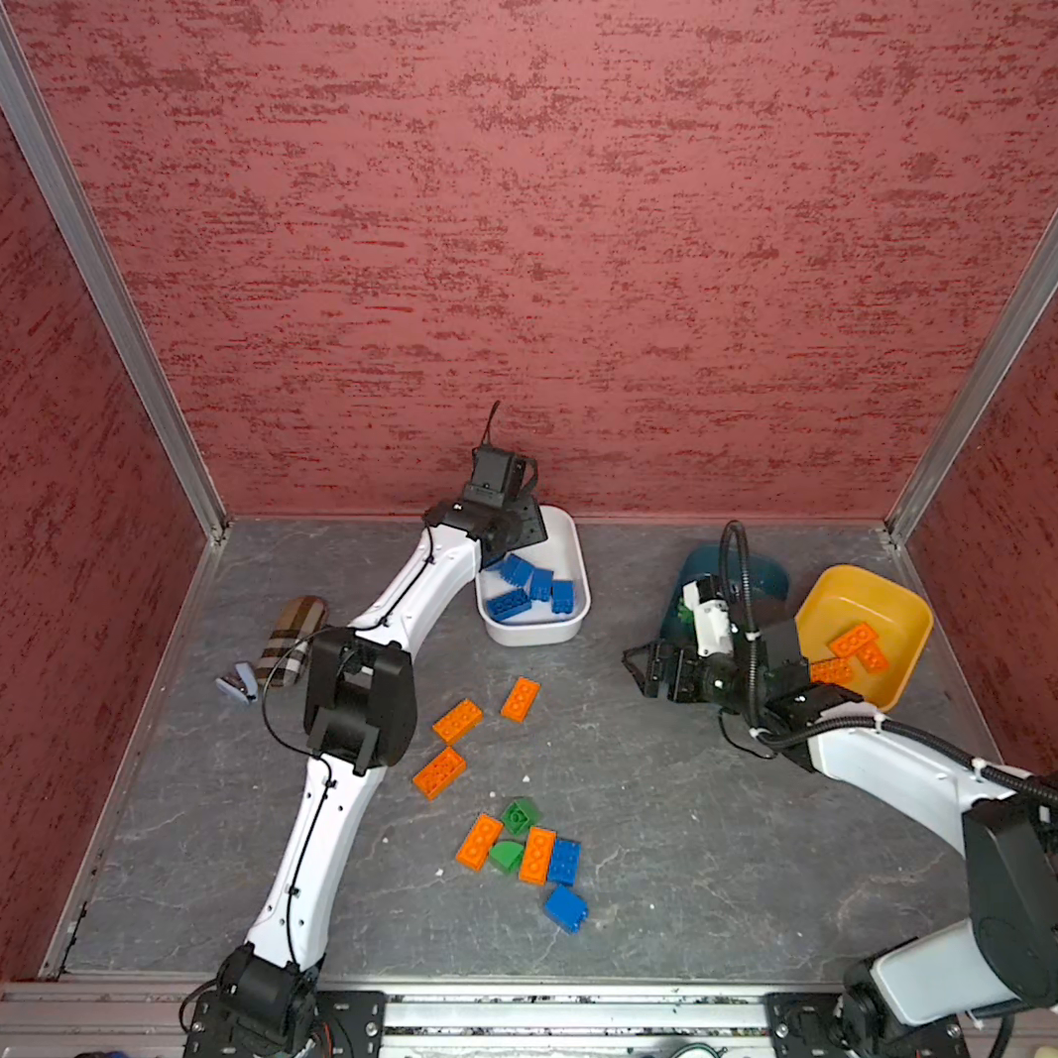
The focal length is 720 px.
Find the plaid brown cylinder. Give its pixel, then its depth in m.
(306, 617), 1.069 m
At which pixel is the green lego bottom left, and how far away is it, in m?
(506, 855), 0.855 m
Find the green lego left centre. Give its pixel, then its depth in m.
(521, 815), 0.887 m
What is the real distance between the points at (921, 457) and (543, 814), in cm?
83.1
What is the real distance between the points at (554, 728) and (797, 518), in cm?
61.4
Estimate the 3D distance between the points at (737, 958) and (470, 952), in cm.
30.1
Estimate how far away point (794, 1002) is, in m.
0.77
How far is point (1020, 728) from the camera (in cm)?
97.5
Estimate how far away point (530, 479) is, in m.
0.91
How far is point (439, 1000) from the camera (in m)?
0.79
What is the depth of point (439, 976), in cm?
80.0
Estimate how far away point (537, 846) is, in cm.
88.4
